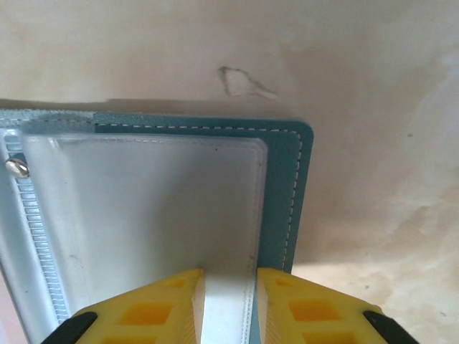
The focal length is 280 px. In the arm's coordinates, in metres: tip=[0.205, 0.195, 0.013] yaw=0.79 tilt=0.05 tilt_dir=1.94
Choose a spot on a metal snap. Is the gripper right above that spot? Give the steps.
Metal snap: at (16, 168)
Spot straight below the gripper: (231, 270)
Gap right in the image ≈ -0.062 m
Gap up in the image ≈ 0.040 m
Image right, in the arm's axes = (cos(yaw), sin(yaw)) = (cos(0.79), sin(0.79)) = (0.704, 0.710)
Image up, in the arm's axes = (-sin(yaw), cos(yaw)) = (-0.710, 0.704)
Move = gap right * image right + gap up * image up = -0.062 * (0.704, 0.710) + 0.040 * (-0.710, 0.704) = (-0.072, -0.016) m
Target = tip + move = (0.205, 0.195) + (-0.072, -0.016) = (0.133, 0.179) m
Distance to move = sqrt((-0.072)^2 + (-0.016)^2) = 0.074 m
Lined up (within 0.02 m)? 0.074 >= 0.02, so no
